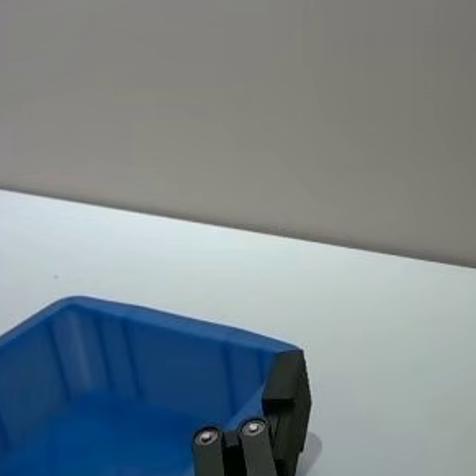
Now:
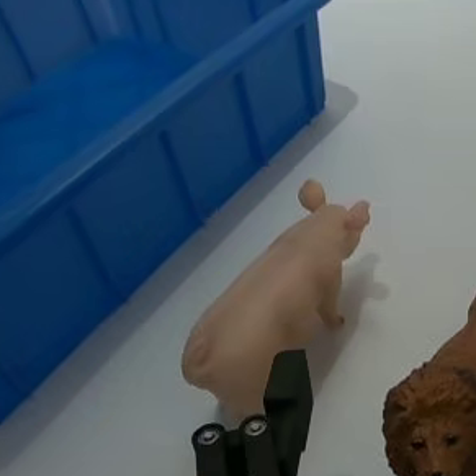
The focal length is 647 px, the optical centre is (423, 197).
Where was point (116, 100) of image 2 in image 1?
[93, 465]
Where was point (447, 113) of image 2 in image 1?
[404, 453]
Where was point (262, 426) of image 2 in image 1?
on the gripper
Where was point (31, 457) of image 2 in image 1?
out of view
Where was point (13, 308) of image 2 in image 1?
out of view
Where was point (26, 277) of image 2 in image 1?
out of view
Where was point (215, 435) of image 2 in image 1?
on the gripper
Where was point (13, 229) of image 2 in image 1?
out of view
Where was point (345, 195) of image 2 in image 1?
out of view
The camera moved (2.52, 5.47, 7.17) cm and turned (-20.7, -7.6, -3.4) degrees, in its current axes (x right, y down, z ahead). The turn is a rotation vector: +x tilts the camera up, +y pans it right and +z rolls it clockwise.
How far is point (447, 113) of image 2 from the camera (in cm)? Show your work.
Same point in image 1: (404, 453)
Lens distortion: small
Without the rotation = (404, 453) rotated by (20.7, 7.6, 3.4) degrees = (482, 208)
Disparity in y = 208 - 113 = 95 px
Pixels from centre = 208 - 197 = 11 px
Depth = (focal length * move down - pixels from centre * move ahead) / disparity = (647 * 5.47 - 11 * 7.17) / 95 = (3539.09 - 78.87) / 95 = 3460.22 / 95 = 36.4 cm
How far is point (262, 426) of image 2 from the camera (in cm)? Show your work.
Same point in image 1: it moves with the camera, so can't triangulate
Depth ≈ 14.7 cm
